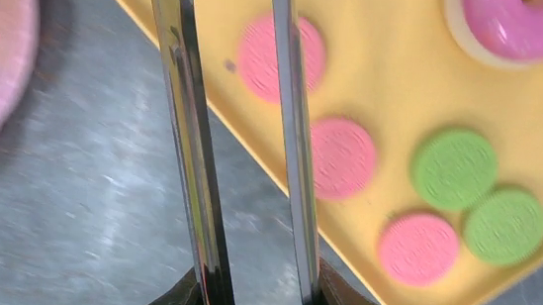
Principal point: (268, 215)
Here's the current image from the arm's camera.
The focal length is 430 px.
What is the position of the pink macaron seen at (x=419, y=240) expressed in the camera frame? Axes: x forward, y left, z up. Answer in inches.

9.4, -3.4, -0.5

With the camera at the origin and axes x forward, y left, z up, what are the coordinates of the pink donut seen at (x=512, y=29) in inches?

7.3, -4.2, 3.2

